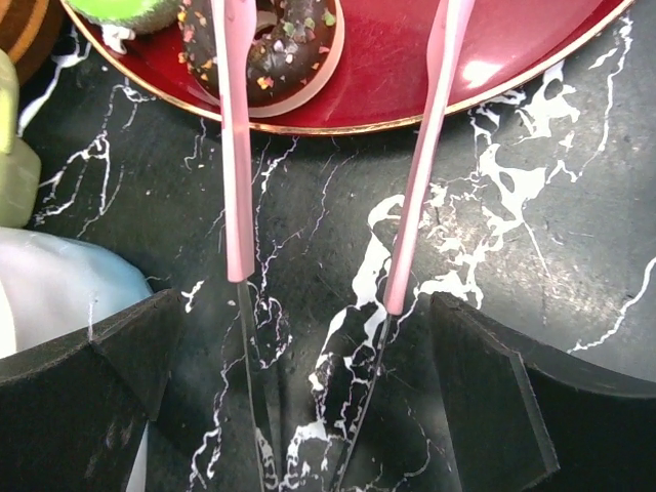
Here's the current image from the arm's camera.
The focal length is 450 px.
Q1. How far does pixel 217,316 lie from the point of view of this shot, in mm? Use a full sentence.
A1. The estimated depth of pixel 217,316 from the camera is 202 millimeters.

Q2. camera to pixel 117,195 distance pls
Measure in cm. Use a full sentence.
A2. Pixel 117,195 sits 21.6 centimeters from the camera.

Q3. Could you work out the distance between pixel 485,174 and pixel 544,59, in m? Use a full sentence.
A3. The Euclidean distance from pixel 485,174 to pixel 544,59 measures 0.047 meters.

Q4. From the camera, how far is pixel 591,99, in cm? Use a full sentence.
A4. The z-distance from the camera to pixel 591,99 is 18.2 centimeters.

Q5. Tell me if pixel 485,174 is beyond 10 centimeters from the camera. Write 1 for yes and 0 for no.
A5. 1

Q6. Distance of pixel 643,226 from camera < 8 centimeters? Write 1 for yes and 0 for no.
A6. 0

